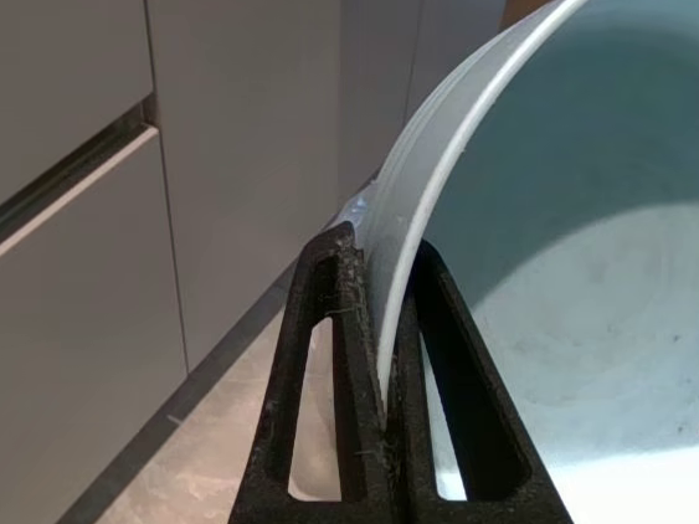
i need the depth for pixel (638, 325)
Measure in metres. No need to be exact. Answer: 0.22 metres
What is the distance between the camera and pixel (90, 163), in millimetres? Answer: 564 millimetres
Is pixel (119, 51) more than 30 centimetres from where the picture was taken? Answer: Yes
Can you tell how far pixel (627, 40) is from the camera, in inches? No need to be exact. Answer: 7 inches
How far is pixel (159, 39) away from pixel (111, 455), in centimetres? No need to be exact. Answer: 39 centimetres
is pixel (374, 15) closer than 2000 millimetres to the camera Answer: Yes
